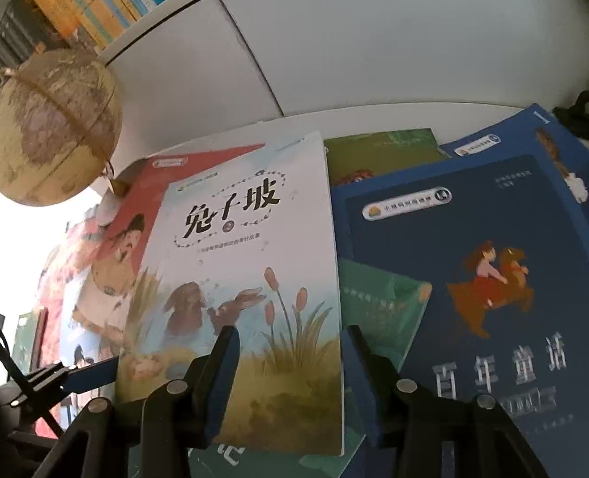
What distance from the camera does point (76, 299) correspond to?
244mm

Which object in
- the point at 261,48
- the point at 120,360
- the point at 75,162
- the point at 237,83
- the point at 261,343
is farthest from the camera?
the point at 237,83

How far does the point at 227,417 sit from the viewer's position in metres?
0.121

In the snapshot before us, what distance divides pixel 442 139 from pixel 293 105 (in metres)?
0.165

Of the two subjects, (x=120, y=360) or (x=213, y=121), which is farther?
(x=213, y=121)

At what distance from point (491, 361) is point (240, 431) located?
0.422 ft

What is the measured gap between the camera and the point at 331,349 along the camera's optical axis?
12.3 cm

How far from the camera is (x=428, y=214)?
14.5 cm

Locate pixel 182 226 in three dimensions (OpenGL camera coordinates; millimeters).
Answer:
(-94, 12, -219)

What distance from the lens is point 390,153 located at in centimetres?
20.7

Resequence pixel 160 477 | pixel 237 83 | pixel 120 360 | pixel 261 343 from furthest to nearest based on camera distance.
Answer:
1. pixel 237 83
2. pixel 120 360
3. pixel 261 343
4. pixel 160 477

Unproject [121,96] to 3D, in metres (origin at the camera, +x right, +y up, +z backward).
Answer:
(-0.233, 0.202, -0.286)

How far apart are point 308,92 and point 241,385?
27.6cm

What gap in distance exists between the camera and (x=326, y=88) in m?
0.258

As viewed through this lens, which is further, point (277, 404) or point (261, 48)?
point (261, 48)

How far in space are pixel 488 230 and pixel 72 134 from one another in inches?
12.69

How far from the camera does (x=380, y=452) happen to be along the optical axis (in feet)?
0.297

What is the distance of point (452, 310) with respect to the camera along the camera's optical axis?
11.3 centimetres

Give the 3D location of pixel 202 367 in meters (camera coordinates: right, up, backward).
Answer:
(-0.032, -0.045, -0.085)

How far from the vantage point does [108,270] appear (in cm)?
23.5

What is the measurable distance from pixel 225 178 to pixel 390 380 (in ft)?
0.677

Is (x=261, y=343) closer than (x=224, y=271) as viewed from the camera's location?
Yes

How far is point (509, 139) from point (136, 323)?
0.343 meters
